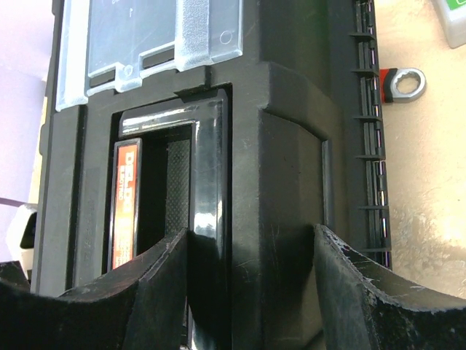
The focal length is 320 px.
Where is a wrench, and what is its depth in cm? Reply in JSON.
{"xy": [403, 81], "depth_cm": 29.6}
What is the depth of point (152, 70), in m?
0.154
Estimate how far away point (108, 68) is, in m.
0.171
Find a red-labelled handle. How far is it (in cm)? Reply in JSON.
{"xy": [205, 211], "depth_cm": 13.2}
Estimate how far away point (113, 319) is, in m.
0.060
